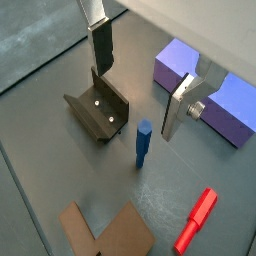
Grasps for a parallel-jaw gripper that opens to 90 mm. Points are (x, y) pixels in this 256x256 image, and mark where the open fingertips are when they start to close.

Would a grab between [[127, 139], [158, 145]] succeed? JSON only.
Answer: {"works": true}

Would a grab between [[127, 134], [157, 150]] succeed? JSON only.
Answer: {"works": true}

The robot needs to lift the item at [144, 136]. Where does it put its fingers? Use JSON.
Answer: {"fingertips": [[130, 137], [156, 143]]}

